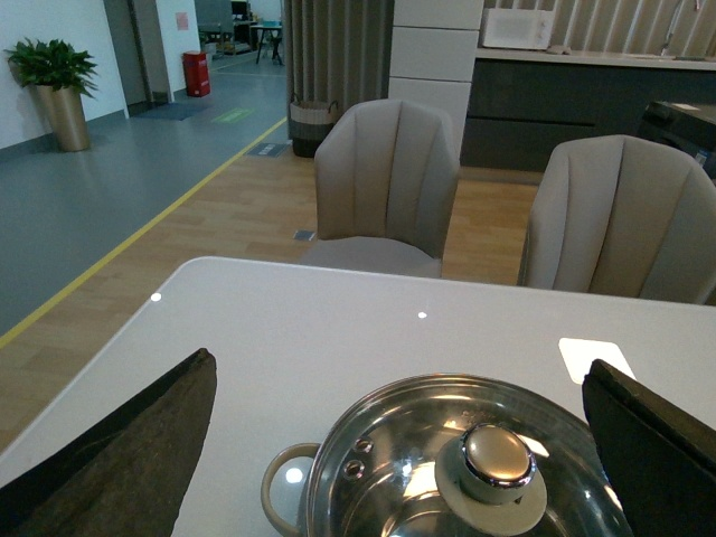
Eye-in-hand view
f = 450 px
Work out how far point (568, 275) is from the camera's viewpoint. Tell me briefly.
Point (568, 275) appears at a camera distance of 113.1 cm.
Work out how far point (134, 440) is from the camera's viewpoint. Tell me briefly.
Point (134, 440) appears at a camera distance of 7.1 cm.
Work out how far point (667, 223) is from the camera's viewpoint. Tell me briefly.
Point (667, 223) appears at a camera distance of 102.2 cm.
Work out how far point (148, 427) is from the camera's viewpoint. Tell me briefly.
Point (148, 427) appears at a camera distance of 7.4 cm.
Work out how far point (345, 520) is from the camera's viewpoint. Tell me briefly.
Point (345, 520) appears at a camera distance of 32.8 cm.
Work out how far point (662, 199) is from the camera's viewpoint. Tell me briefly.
Point (662, 199) appears at a camera distance of 101.8 cm.
